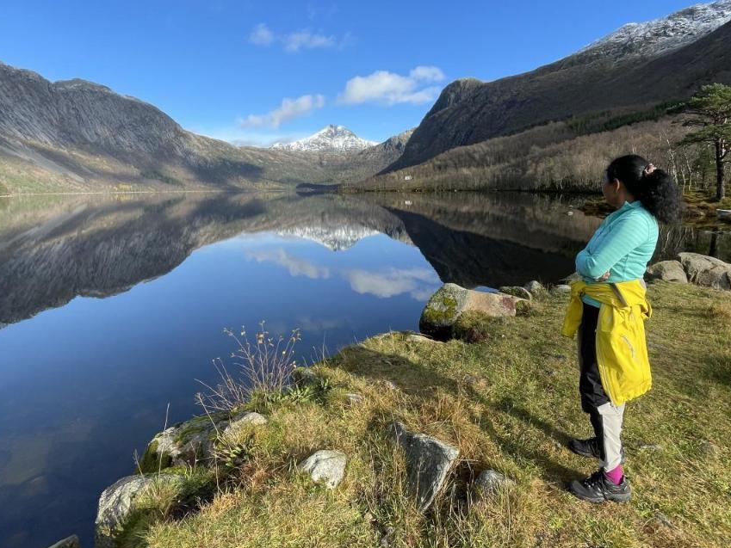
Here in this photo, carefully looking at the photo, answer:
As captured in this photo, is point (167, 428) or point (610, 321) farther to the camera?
point (167, 428)

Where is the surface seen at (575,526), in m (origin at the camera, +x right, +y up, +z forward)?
(1.90, -2.25, 3.56)

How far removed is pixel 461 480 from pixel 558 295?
32.8 ft

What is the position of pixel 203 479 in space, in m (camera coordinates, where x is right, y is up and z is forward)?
(-1.83, -2.33, 4.75)

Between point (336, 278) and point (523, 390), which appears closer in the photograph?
point (523, 390)

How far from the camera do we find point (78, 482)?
23.4 ft

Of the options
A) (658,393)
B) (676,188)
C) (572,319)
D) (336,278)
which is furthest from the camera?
(336,278)

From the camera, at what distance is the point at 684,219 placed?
127 feet

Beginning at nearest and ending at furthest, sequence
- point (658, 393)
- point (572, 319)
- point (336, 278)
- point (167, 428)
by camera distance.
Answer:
point (572, 319) → point (658, 393) → point (167, 428) → point (336, 278)

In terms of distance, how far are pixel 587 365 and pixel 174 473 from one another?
4958mm

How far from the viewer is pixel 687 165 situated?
57416mm

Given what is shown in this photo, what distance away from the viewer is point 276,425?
211 inches

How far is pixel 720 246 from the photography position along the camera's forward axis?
2445cm

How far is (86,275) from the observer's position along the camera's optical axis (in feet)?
78.3

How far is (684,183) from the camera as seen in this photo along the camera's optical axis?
2276 inches

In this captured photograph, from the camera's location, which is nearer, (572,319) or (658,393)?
(572,319)

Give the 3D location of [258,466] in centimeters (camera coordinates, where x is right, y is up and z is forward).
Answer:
(-115, -209, 451)

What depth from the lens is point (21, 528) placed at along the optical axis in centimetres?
623

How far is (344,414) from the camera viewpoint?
5.59 metres

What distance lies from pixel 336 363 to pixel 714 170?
7288cm

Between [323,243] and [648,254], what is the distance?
3299cm

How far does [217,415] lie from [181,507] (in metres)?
2.30

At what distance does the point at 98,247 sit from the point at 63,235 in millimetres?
10807
